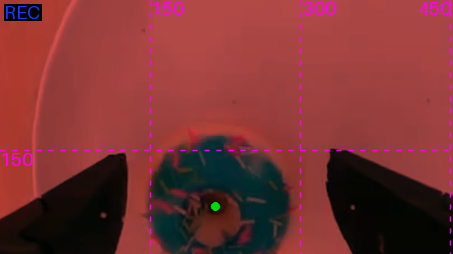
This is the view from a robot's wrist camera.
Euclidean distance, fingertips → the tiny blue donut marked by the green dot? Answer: 1.4 cm
